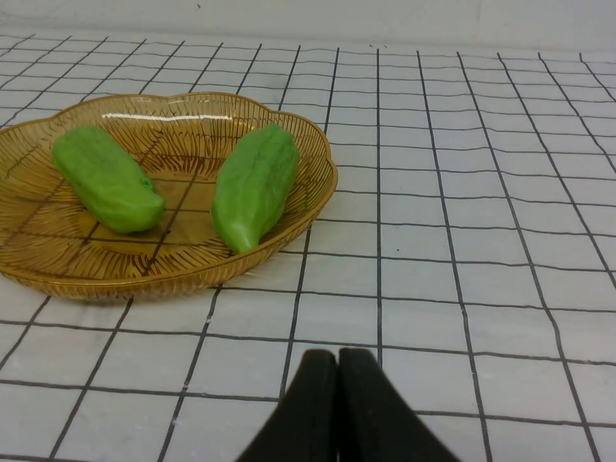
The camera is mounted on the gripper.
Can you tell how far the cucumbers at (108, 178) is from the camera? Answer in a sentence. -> The estimated depth of the cucumbers at (108, 178) from the camera is 36.4 centimetres.
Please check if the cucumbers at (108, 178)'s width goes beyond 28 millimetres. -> yep
